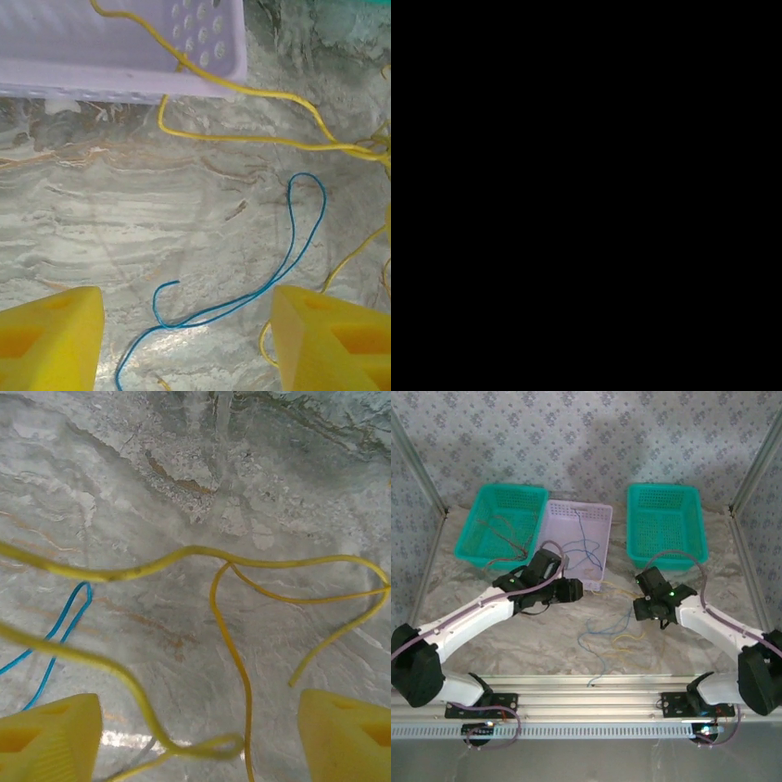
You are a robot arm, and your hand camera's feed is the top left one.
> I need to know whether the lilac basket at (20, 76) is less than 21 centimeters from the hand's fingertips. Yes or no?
yes
